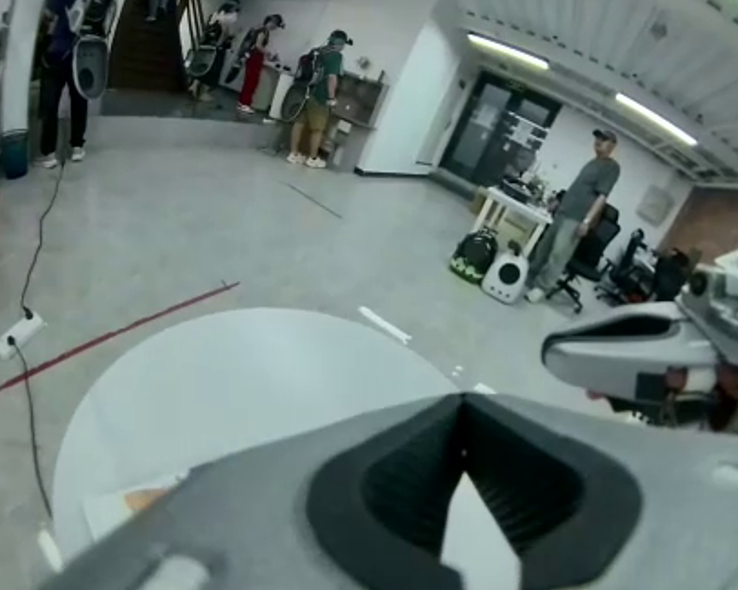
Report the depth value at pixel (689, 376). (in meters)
0.077
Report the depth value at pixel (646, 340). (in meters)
0.102
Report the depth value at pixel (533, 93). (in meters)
3.319
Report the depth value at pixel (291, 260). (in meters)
1.669
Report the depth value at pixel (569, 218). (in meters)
1.810
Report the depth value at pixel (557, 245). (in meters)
1.962
